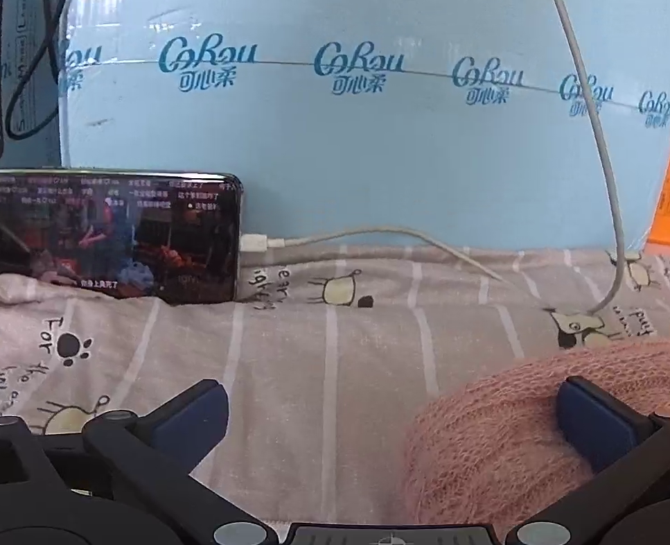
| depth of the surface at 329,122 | 29.3 cm |
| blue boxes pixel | 357,93 |
